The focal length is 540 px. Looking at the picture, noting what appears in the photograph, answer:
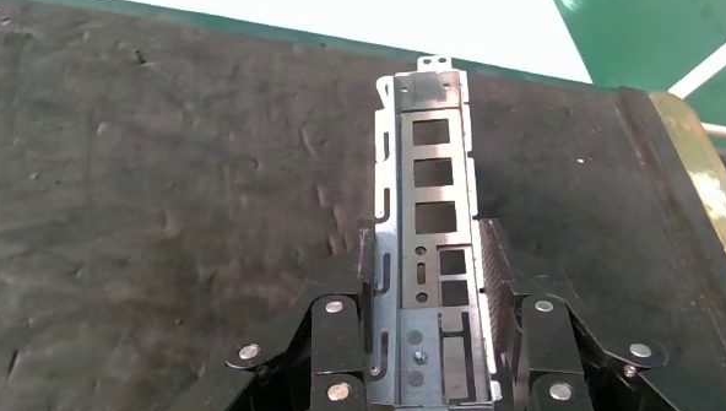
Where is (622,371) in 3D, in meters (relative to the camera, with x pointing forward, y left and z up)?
(0.098, -0.050, -0.032)

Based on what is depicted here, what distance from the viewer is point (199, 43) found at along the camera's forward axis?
200mm

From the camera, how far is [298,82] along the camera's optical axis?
210 millimetres

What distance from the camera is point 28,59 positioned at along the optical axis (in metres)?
0.17

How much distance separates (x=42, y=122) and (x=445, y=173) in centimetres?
12.4

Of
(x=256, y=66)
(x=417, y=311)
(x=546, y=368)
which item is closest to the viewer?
(x=546, y=368)

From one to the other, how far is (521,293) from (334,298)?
4.3 centimetres

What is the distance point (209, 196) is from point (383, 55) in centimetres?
10.1

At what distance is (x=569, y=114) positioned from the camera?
0.883 feet

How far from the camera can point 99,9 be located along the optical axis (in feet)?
0.63

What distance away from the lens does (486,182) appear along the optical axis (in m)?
0.23

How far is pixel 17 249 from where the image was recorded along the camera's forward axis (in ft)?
0.50

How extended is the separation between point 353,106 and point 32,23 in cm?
11.0

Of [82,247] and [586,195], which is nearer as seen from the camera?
[82,247]

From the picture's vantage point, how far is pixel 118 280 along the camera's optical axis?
160 mm

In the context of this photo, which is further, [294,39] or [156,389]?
[294,39]

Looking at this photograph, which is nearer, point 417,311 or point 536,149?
point 417,311

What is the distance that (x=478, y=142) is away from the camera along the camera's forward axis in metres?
0.24

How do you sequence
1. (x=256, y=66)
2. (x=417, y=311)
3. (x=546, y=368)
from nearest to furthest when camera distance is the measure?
(x=546, y=368)
(x=417, y=311)
(x=256, y=66)

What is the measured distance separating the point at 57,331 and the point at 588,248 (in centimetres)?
20.9

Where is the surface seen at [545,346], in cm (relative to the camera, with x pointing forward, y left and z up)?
(10.0, -3.6, -2.7)

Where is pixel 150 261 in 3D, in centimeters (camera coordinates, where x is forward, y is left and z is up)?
(16.5, 6.4, -1.7)

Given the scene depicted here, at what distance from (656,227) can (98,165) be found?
9.90 inches
